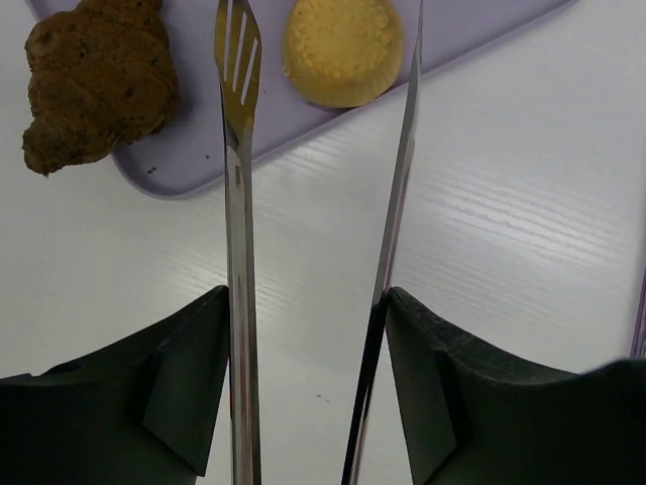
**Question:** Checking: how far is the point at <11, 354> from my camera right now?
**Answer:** approx. 0.280 m

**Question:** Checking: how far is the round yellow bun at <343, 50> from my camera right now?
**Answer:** approx. 0.202 m

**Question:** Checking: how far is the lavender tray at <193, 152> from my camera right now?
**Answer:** approx. 0.247 m

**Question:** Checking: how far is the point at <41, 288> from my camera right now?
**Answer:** approx. 0.270 m

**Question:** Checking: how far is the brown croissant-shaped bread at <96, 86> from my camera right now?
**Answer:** approx. 0.188 m

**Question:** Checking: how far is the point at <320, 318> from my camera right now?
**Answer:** approx. 0.266 m

